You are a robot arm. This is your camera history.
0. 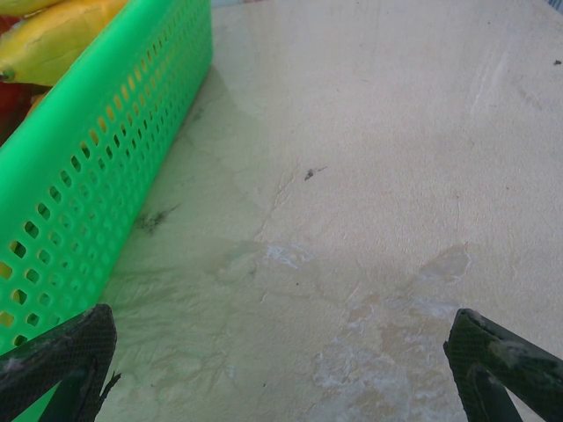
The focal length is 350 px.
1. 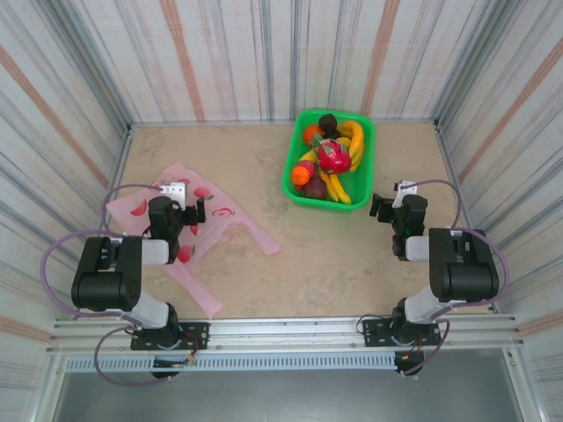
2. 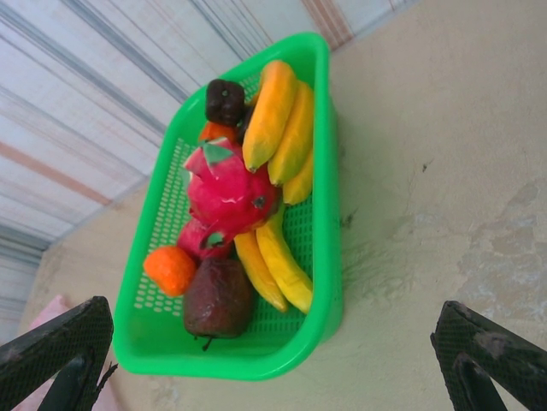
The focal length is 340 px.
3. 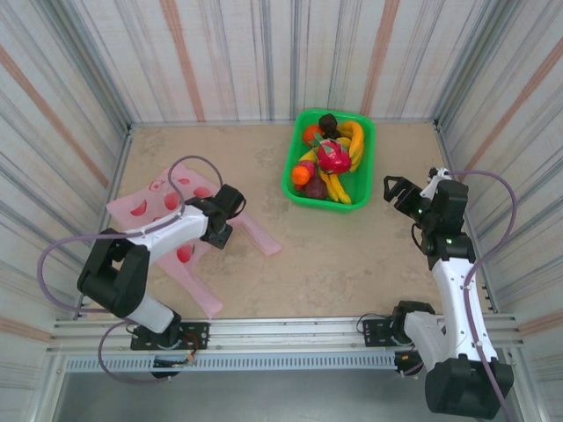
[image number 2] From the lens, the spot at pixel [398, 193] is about 33.9 centimeters away.
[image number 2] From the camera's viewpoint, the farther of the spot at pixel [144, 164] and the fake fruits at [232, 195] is the spot at pixel [144, 164].
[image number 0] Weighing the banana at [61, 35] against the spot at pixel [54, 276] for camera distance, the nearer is the spot at pixel [54, 276].
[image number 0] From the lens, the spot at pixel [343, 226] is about 18.0 centimeters away.
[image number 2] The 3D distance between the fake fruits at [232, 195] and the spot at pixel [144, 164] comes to 46.6 centimeters.
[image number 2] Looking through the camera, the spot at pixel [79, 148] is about 65.9 centimeters away.
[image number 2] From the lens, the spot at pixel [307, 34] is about 38.7 centimeters away.
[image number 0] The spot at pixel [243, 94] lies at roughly 26.2 centimeters from the camera.
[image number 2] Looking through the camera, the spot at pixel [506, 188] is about 28.1 centimeters away.
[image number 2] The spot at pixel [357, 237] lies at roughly 34.5 centimeters from the camera.
